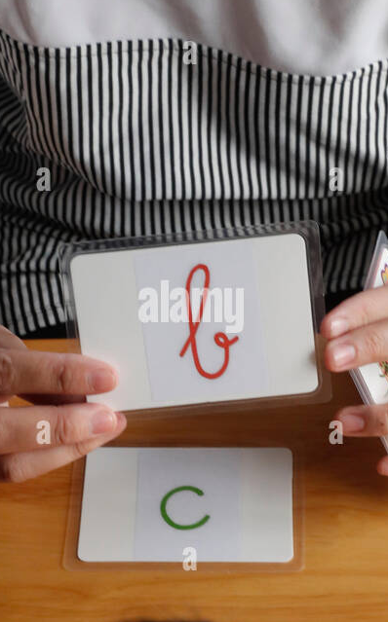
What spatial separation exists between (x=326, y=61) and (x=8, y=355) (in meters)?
0.43

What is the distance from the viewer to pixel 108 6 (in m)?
1.04

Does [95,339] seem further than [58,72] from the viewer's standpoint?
No

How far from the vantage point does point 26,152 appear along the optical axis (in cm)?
119

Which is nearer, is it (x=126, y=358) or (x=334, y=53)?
(x=126, y=358)

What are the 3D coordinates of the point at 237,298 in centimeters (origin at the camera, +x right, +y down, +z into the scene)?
(3, -1, 87)

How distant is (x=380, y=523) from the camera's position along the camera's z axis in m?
0.89

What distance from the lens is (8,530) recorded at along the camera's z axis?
897 millimetres

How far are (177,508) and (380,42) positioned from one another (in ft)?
1.59

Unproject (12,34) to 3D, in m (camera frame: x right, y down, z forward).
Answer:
(-0.17, -0.26, 1.05)

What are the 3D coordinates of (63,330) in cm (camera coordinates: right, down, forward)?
(-14, 2, 121)

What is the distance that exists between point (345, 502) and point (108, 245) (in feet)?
0.93

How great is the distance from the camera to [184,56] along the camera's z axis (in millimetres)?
1063

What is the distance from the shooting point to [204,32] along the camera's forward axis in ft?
3.45

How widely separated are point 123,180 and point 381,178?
0.27 meters

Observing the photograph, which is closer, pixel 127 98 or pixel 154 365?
pixel 154 365

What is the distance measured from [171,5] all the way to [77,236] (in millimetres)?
271

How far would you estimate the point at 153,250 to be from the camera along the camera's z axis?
2.84 feet

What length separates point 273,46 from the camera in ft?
3.41

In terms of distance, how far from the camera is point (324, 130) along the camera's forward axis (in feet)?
3.57

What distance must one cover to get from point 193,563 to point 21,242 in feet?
1.56
